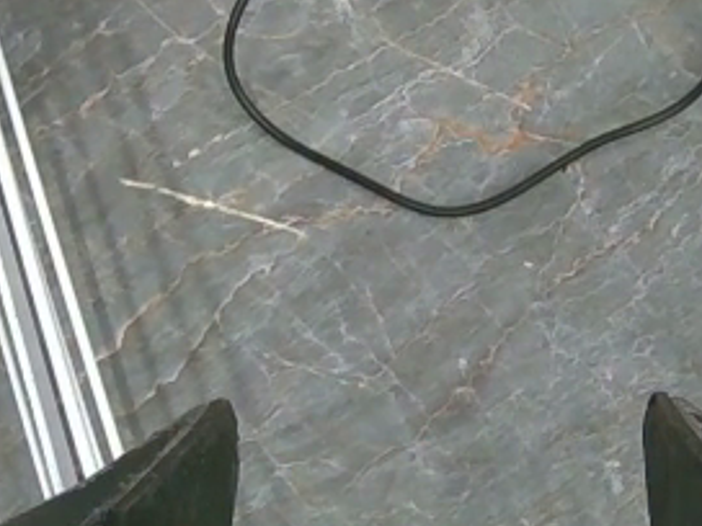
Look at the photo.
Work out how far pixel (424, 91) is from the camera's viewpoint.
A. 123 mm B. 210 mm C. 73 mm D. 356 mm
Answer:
D
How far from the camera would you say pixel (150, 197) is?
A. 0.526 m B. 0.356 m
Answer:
B
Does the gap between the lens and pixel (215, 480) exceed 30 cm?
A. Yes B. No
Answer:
B
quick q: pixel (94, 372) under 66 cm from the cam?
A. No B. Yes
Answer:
B
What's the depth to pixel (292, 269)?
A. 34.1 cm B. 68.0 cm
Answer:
A
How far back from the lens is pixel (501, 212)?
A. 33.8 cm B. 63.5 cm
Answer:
A
